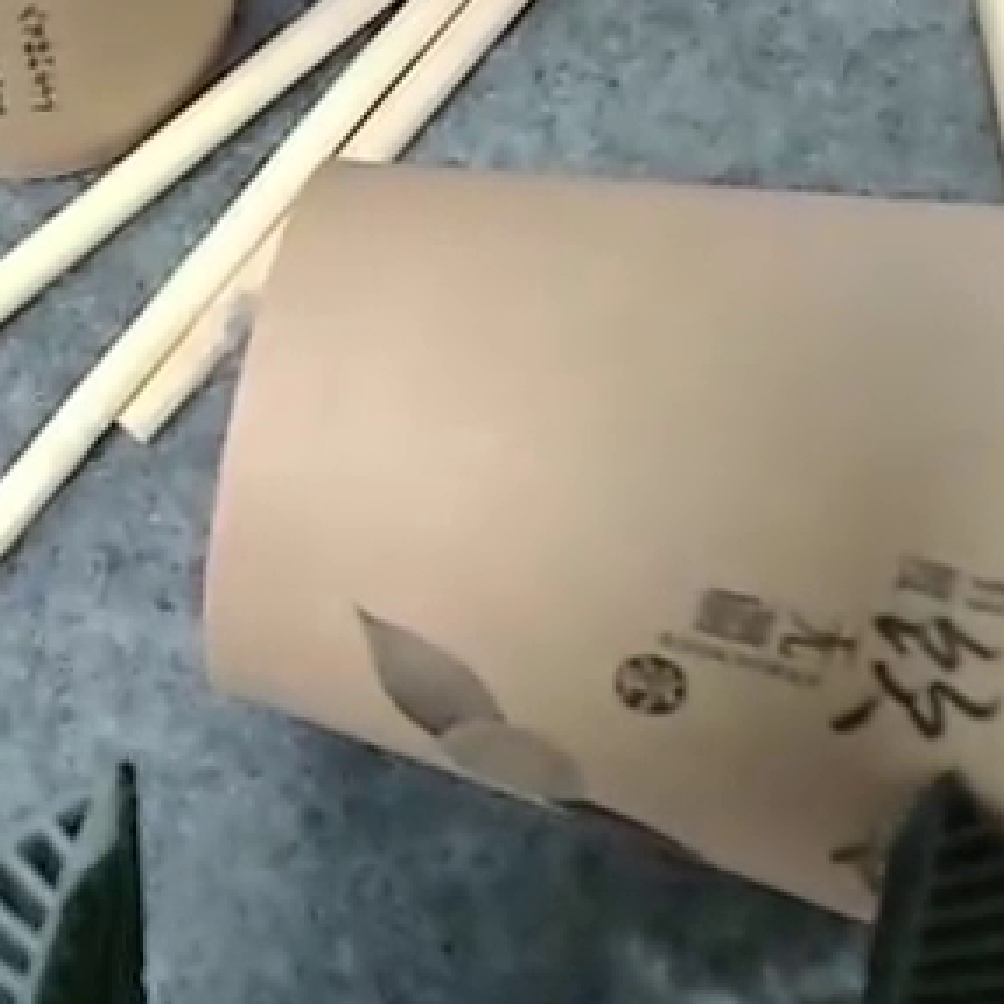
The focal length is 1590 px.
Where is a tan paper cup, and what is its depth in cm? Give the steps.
Pixel: (711, 515)
Endpoints: (806, 898), (835, 199)
Size in pixels = √((835 - 806)² + (898 - 199)²) = 700 px
Real size ≈ 5.6 cm
Depth = focal length × real size / size in pixels = 1590 × 5.6 / 700 = 12.7 cm
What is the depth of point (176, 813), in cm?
16.4
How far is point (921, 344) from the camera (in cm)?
11.6
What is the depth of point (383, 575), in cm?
12.5
